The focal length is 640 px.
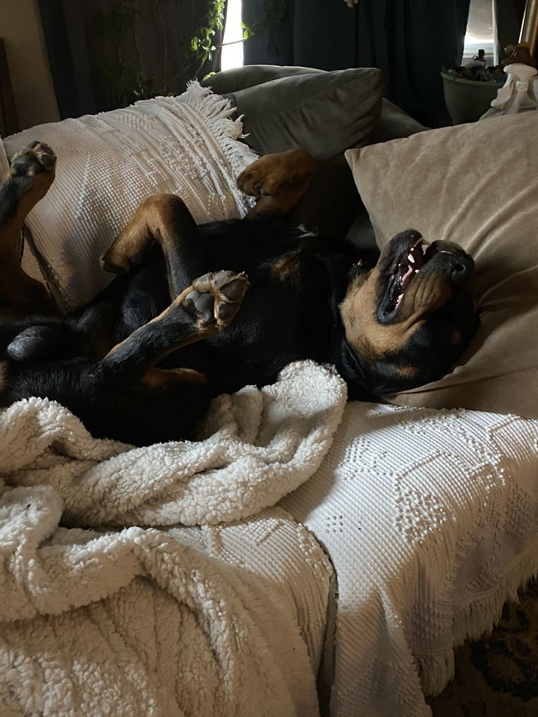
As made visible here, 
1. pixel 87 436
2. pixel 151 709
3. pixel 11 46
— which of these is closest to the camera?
pixel 151 709

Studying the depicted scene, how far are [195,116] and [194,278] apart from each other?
575mm

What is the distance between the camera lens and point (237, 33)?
296 centimetres

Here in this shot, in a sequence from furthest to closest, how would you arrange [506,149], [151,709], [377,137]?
1. [377,137]
2. [506,149]
3. [151,709]

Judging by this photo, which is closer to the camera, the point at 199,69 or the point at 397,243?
the point at 397,243

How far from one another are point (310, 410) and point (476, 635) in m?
0.58

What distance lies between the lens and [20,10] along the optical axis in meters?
2.60

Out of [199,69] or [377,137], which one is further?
[199,69]

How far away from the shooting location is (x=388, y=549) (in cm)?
104

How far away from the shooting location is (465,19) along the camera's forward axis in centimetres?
320

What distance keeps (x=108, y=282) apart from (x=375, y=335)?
0.69 metres

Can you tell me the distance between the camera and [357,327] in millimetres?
1364

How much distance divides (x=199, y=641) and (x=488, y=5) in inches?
131

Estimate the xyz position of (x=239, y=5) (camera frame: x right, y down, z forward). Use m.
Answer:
(-0.13, -1.61, 2.89)

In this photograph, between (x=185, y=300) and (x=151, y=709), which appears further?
(x=185, y=300)

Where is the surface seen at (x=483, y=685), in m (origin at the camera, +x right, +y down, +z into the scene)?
(0.47, 0.71, 1.39)

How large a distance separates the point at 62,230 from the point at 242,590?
946 mm

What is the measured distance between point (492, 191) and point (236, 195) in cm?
64

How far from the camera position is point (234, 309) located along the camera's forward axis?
3.68 feet

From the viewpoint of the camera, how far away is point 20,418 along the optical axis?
1.08m

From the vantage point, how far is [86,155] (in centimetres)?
155

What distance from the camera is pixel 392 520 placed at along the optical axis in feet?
3.50

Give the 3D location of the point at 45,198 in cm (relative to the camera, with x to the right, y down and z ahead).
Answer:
(-52, -37, 150)
